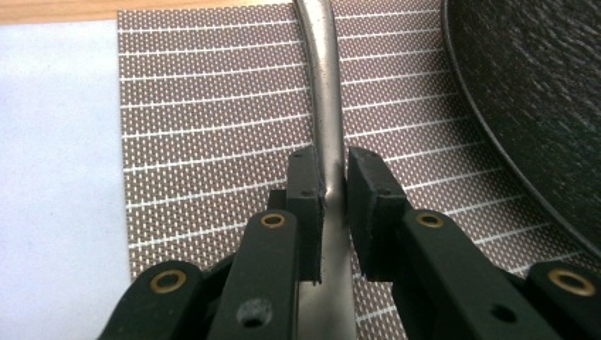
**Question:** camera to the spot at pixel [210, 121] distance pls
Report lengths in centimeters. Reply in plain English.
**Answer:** In camera coordinates, the spot at pixel [210, 121] has a depth of 12 centimeters.

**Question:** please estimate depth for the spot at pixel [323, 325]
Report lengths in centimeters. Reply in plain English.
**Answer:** The picture puts the spot at pixel [323, 325] at a depth of 8 centimeters.

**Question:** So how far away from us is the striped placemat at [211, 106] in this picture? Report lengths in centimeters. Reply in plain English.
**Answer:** The z-distance from the camera to the striped placemat at [211, 106] is 12 centimeters.

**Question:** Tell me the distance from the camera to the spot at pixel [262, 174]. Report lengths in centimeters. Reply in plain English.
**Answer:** The camera sees the spot at pixel [262, 174] at a depth of 11 centimeters.

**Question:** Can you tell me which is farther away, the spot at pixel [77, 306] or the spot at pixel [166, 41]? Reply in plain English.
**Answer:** Of the spot at pixel [77, 306] and the spot at pixel [166, 41], the one sitting further away is the spot at pixel [166, 41].

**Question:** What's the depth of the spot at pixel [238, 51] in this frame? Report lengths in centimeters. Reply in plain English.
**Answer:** From where the picture was taken, the spot at pixel [238, 51] is about 13 centimeters away.

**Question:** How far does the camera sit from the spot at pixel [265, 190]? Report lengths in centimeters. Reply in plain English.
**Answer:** Looking through the camera, the spot at pixel [265, 190] is about 11 centimeters away.

